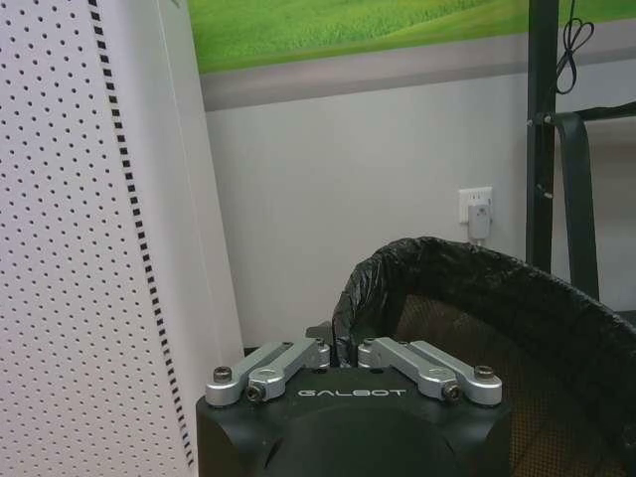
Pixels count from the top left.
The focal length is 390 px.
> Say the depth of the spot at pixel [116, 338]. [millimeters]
roughly 485 millimeters
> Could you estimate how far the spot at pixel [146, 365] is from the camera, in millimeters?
roughly 493 millimeters
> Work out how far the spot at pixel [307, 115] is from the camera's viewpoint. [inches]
roughly 36.6 inches
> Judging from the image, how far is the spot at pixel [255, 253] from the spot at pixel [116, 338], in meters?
roughly 0.548 meters
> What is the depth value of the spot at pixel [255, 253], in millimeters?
roughly 1017 millimeters
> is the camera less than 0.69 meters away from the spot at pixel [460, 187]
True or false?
false
